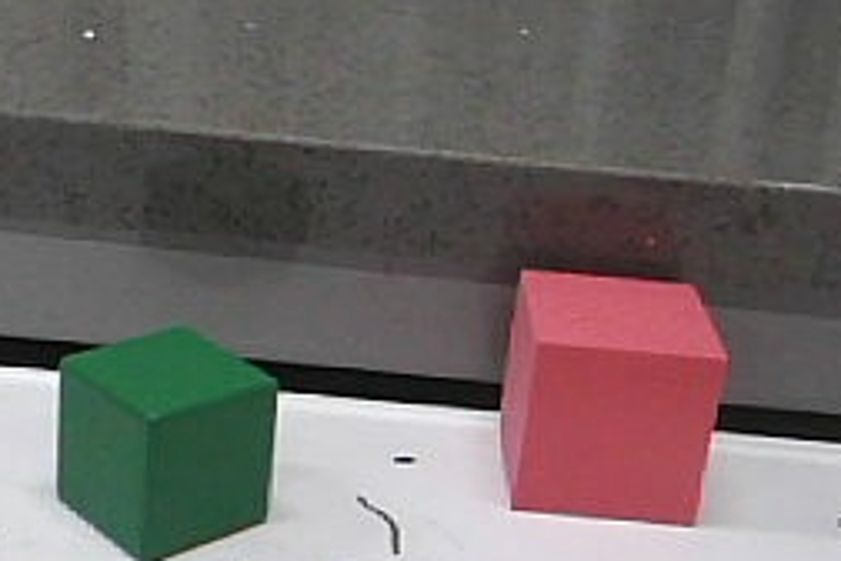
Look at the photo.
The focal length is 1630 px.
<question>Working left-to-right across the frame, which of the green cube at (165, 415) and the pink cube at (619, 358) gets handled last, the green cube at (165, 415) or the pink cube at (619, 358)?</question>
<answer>the pink cube</answer>
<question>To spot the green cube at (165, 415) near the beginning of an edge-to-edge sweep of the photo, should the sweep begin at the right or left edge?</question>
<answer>left</answer>
